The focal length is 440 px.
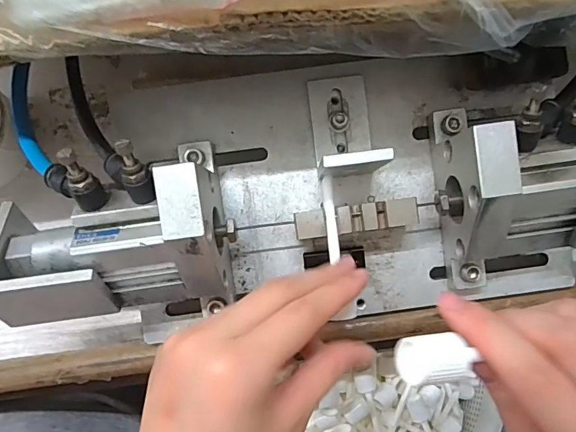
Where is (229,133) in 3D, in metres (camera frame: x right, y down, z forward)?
(-0.036, -0.052, 0.283)

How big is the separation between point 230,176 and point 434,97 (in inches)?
5.47

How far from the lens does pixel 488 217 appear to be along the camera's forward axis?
0.220 m

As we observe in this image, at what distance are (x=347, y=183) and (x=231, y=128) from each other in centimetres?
8.1

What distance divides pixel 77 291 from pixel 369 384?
11.25 inches

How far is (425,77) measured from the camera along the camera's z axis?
0.930 feet

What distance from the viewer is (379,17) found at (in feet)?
0.626

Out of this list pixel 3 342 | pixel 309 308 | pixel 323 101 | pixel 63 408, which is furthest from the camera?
pixel 63 408

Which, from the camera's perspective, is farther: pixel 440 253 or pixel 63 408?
pixel 63 408

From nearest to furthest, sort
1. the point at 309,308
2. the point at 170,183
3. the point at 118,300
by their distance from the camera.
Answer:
the point at 309,308
the point at 170,183
the point at 118,300

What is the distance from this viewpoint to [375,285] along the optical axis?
0.919 feet

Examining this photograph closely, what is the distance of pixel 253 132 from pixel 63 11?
0.125 m

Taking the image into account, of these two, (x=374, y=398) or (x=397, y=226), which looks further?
(x=374, y=398)

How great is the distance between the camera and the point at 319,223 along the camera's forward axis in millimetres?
248

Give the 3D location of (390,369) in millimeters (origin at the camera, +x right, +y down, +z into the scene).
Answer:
(103, 153, 430)

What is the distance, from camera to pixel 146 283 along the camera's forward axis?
0.243m

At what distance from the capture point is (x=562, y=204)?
0.224m

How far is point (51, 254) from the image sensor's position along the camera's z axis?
0.241 metres

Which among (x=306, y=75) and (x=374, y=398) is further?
(x=374, y=398)

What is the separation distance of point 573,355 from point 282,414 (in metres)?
0.113

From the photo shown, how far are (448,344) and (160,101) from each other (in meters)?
0.220

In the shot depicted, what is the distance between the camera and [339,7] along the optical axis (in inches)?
7.36

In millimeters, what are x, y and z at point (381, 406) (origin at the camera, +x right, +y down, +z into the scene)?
(89, 180, 405)
